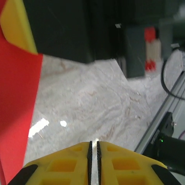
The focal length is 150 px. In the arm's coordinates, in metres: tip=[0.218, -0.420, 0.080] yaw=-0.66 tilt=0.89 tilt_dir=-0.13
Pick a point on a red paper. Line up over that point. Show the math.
Red paper: at (6, 96)
Going straight down, the gripper lands at: (41, 128)
Error right in the image ≈ -0.030 m
Error up in the image ≈ 0.032 m
Image right, in the arm's axes = (cos(yaw), sin(yaw)) = (cos(-0.66), sin(-0.66)) = (0.790, -0.613)
Image up, in the arm's axes = (-sin(yaw), cos(yaw)) = (0.613, 0.790)
Move = error right * image right + error up * image up = -0.030 * (0.790, -0.613) + 0.032 * (0.613, 0.790) = (-0.004, 0.044) m
Target = tip + move = (0.218, -0.420) + (-0.004, 0.044) = (0.214, -0.376) m
Distance to move = sqrt((-0.004)^2 + 0.044^2) = 0.044 m
Lined up to begin with (within 0.02 m)? 0.044 >= 0.02, so no
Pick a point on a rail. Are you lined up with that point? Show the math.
Rail: at (160, 115)
Going straight down, the gripper lands at: (41, 128)
Error right in the image ≈ 0.300 m
Error up in the image ≈ -0.031 m (measured parallel to the ground, though from here the point appears above the landing spot)
Image right, in the arm's axes = (cos(yaw), sin(yaw)) = (cos(-0.66), sin(-0.66)) = (0.790, -0.613)
Image up, in the arm's axes = (-sin(yaw), cos(yaw)) = (0.613, 0.790)
Move = error right * image right + error up * image up = 0.300 * (0.790, -0.613) + (-0.031) * (0.613, 0.790) = (0.218, -0.208) m
Target = tip + move = (0.218, -0.420) + (0.218, -0.208) = (0.436, -0.628) m
Distance to move = sqrt(0.218^2 + (-0.208)^2) = 0.301 m
Lined up (within 0.02 m)? 0.301 >= 0.02, so no
